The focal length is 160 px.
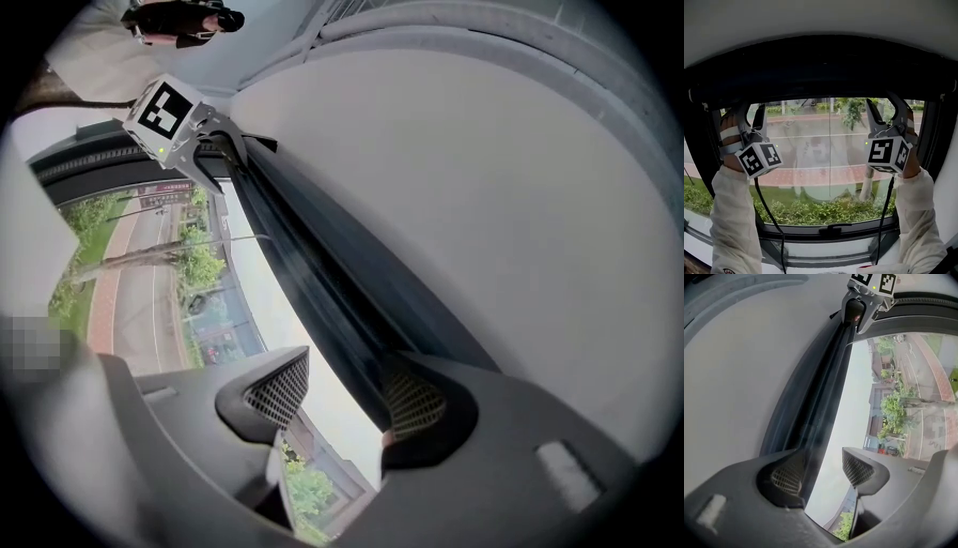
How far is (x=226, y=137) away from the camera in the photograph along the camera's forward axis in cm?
16.9

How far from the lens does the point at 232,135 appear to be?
0.555 ft
